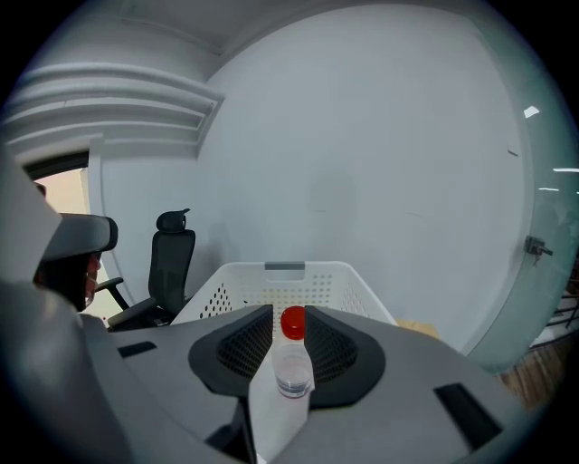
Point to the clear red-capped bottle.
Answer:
(293, 366)

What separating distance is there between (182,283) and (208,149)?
114.5 centimetres

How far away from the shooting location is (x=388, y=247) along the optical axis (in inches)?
22.33

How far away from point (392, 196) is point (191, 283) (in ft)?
6.10

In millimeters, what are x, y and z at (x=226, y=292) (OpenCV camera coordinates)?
(-126, 114, 254)

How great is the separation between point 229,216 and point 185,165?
0.76 metres

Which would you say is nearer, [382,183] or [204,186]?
[382,183]

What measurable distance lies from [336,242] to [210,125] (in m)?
1.46

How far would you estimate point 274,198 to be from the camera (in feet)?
2.68

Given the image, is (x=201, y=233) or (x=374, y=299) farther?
(x=201, y=233)

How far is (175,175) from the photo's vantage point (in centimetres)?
102.9

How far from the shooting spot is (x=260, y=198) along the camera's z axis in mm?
875

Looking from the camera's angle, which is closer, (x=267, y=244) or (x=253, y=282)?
(x=253, y=282)

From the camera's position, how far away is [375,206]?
55.6 cm

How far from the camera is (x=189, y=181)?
116.6 centimetres

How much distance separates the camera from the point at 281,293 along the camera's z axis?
280 mm

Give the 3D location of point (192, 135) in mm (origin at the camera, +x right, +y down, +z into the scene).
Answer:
(-1000, -1045, 1065)

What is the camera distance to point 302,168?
683 millimetres
